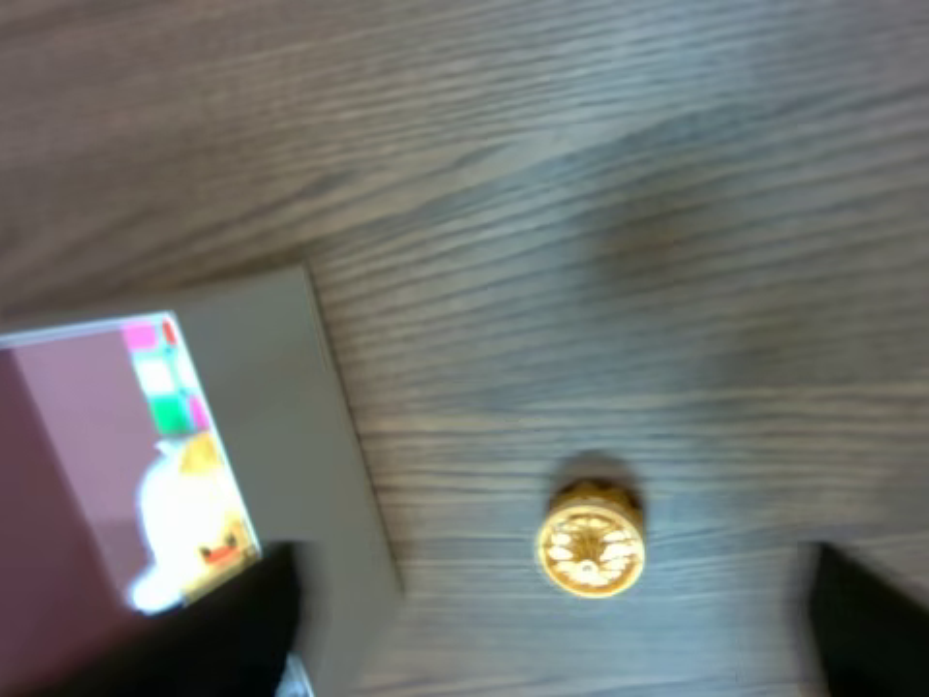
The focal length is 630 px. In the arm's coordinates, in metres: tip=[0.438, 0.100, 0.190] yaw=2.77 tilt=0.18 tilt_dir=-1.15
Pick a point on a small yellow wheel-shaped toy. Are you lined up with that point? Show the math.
Small yellow wheel-shaped toy: pixel (591, 539)
Spot straight below the gripper: (603, 295)
Error right in the image ≈ -0.001 m
Error up in the image ≈ -0.111 m
Image right, in the arm's axes = (cos(yaw), sin(yaw)) = (cos(2.77), sin(2.77)) = (-0.932, 0.363)
Image up, in the arm's axes = (-sin(yaw), cos(yaw)) = (-0.363, -0.932)
Move = error right * image right + error up * image up = -0.001 * (-0.932, 0.363) + (-0.111) * (-0.363, -0.932) = (0.041, 0.103) m
New position = tip + move = (0.438, 0.100) + (0.041, 0.103) = (0.479, 0.203) m
Distance to move = sqrt(0.041^2 + 0.103^2) = 0.111 m
Lined up (within 0.02 m)? 0.111 >= 0.02, so no
